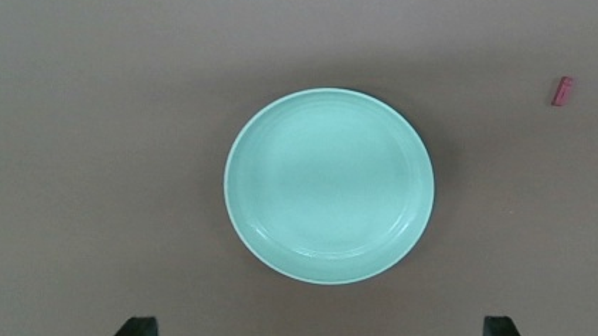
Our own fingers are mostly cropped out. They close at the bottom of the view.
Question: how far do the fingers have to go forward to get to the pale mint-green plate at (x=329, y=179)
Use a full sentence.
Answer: In the pointing direction, the distance still to close between the jaws and the pale mint-green plate at (x=329, y=179) is 37.1 centimetres.

